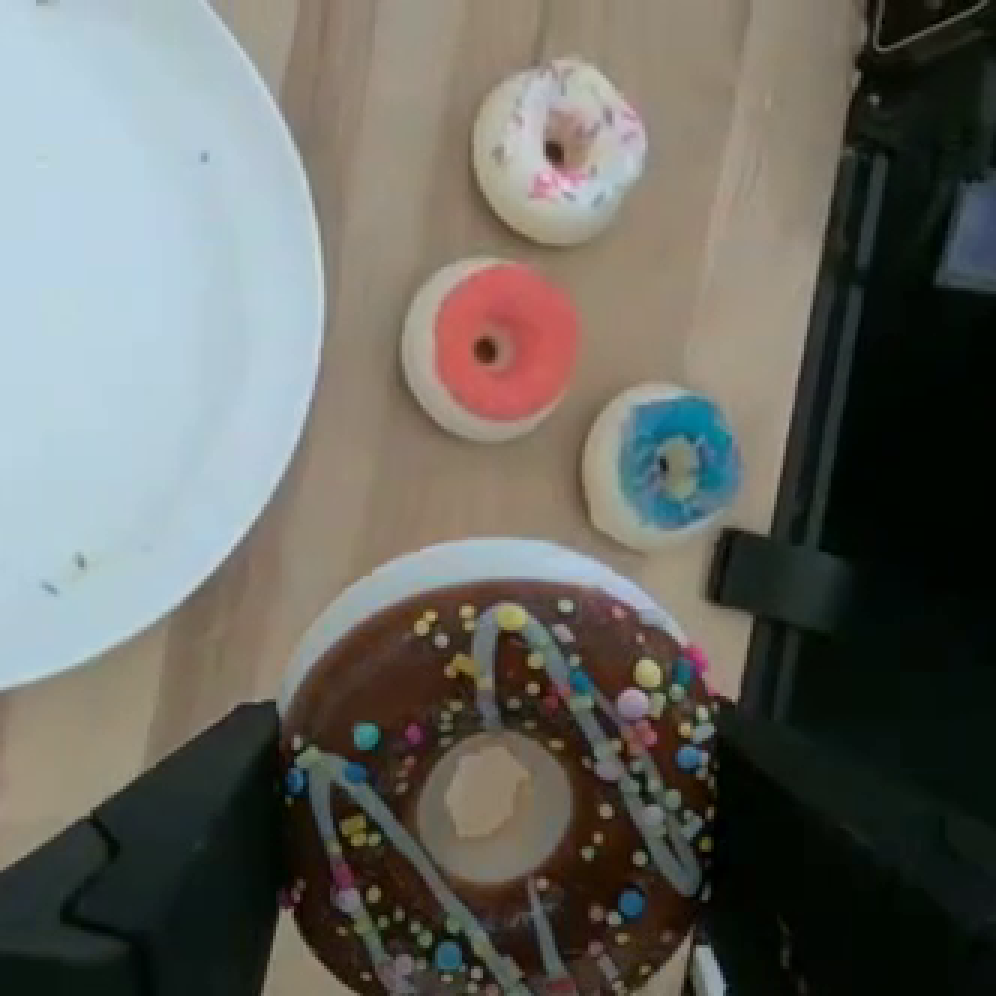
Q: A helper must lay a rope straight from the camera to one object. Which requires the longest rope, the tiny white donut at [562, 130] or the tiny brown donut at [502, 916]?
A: the tiny white donut
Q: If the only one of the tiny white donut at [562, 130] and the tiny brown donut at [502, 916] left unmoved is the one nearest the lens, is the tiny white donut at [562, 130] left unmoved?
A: no
